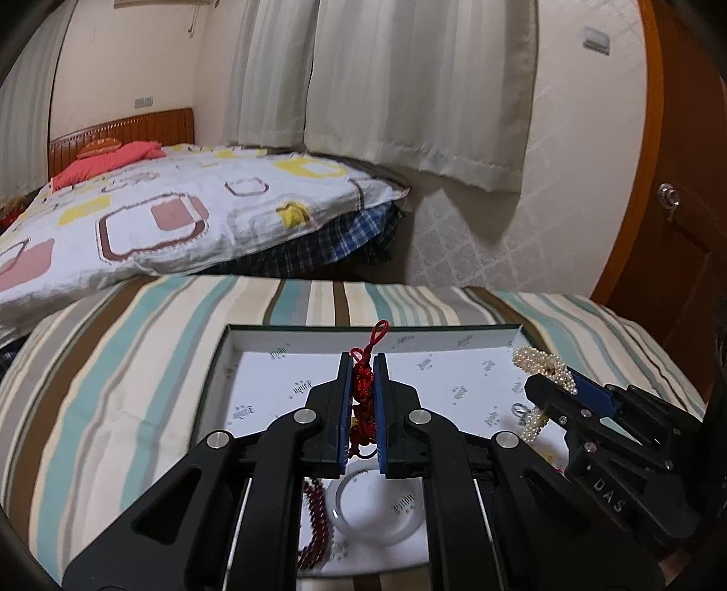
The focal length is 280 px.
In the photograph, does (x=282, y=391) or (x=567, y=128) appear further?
(x=567, y=128)

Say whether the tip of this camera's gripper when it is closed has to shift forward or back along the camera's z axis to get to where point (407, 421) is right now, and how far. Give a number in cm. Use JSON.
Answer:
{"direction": "back", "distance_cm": 5.9}

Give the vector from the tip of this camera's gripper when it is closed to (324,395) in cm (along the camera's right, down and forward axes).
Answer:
(-1.3, -0.1, -4.4)

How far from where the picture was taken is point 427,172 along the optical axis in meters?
0.849

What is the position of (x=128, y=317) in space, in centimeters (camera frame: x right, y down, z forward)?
(-30.3, 3.1, 26.5)

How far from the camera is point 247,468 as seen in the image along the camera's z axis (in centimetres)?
5.8

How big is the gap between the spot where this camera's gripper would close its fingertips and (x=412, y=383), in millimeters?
142

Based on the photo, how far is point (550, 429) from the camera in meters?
0.209

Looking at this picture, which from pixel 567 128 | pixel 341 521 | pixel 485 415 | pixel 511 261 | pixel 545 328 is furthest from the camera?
pixel 511 261

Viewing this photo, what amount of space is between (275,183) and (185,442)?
0.684 m

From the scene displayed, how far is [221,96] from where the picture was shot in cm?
147.1

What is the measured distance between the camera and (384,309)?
1.112 feet

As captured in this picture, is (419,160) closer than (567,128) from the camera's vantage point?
No

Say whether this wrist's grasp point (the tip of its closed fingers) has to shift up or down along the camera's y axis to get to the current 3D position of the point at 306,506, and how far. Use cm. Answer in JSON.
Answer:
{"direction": "down", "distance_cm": 10.8}

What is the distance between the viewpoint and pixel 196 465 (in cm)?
4.8

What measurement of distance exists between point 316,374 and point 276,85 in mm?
1206

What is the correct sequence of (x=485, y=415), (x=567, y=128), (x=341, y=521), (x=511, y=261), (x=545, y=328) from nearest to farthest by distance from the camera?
(x=341, y=521), (x=485, y=415), (x=545, y=328), (x=567, y=128), (x=511, y=261)

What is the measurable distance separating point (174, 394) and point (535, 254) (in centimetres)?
90.7

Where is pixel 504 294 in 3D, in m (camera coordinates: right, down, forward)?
(0.254, 0.002, 0.461)

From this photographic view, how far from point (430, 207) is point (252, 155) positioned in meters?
0.834

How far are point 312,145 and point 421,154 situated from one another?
48.3cm

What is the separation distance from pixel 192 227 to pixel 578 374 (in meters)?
0.630

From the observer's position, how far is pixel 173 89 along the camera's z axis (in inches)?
58.80

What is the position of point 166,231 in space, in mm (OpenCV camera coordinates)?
(-392, -124, 449)

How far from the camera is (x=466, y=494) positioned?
0.044 meters

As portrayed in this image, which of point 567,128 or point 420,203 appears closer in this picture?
point 567,128

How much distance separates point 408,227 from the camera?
99.2 centimetres
